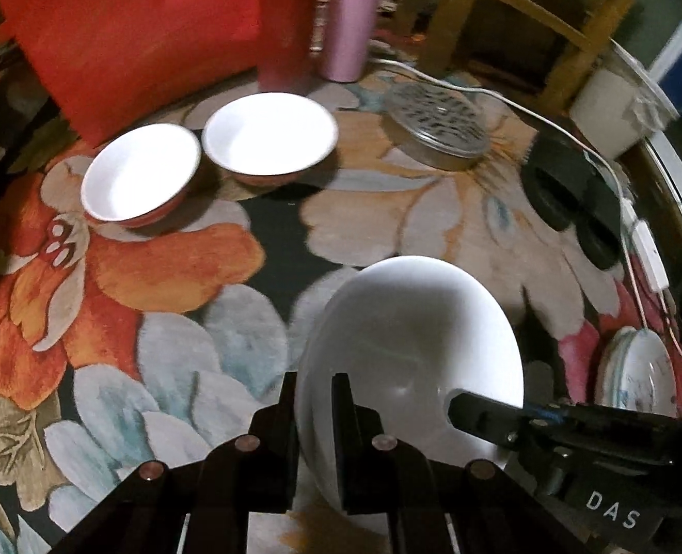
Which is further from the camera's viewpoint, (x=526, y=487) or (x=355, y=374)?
(x=526, y=487)

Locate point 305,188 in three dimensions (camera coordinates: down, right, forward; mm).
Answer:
(-83, -32, 289)

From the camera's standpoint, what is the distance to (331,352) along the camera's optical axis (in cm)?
12.7

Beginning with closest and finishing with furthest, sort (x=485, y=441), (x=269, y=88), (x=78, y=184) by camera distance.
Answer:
1. (x=485, y=441)
2. (x=78, y=184)
3. (x=269, y=88)

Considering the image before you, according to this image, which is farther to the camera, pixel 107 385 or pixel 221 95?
pixel 221 95

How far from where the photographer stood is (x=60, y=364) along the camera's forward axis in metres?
0.182

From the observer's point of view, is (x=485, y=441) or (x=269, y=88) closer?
(x=485, y=441)

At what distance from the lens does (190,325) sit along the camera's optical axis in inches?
8.70

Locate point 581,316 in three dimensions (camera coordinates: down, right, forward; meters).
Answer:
(0.040, 0.290, 0.300)

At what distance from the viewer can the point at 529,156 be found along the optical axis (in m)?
0.359

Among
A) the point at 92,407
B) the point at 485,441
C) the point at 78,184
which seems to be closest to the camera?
the point at 485,441

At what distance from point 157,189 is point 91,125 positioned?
14.5cm

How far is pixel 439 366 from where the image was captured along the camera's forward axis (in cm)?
15.2

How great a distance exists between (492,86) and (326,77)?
333mm

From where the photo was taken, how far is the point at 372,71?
401 mm

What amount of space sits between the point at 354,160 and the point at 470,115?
0.174 m

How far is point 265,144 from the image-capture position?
0.281m

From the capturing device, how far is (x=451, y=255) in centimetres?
28.9

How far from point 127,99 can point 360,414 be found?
0.370 meters

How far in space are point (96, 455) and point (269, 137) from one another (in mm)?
320

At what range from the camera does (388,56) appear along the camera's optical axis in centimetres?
43.0

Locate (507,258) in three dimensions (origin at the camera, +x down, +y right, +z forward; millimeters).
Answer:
(-22, 176, 304)

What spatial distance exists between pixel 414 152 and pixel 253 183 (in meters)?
0.180
